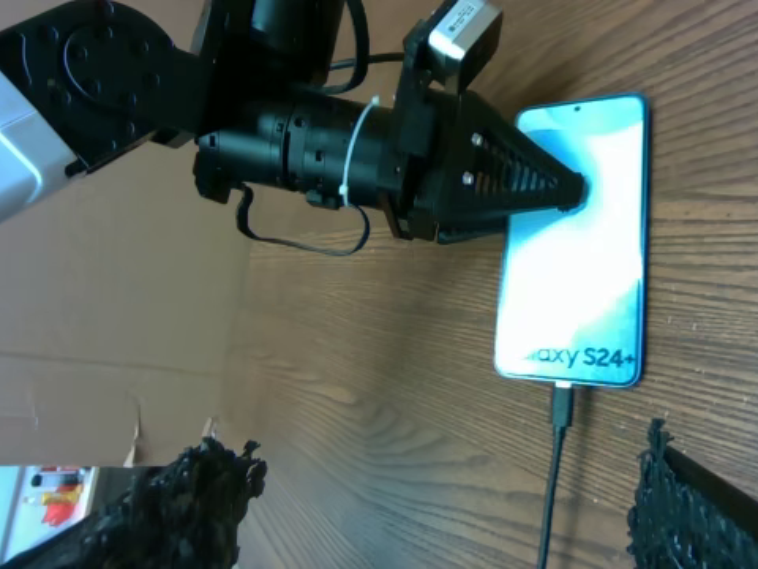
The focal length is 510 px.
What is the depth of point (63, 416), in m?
0.712
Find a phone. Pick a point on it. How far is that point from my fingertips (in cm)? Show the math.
Where the fingertips would meet: pixel (446, 470), depth ≈ 9.5 cm
Phone: pixel (575, 252), depth ≈ 28.8 cm
Forward = object depth - fingertip depth = 28.8 - 9.5 = 19.3 cm
Right of the fingertips ≈ 7.2 cm
Down from the fingertips ≈ -5.2 cm
Straight-line distance = sqrt(forward^2 + right^2 + down^2) = sqrt(19.3^2 + 7.2^2 + (-5.2)^2) = 21.2 cm
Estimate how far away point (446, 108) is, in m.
0.261
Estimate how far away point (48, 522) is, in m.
3.035
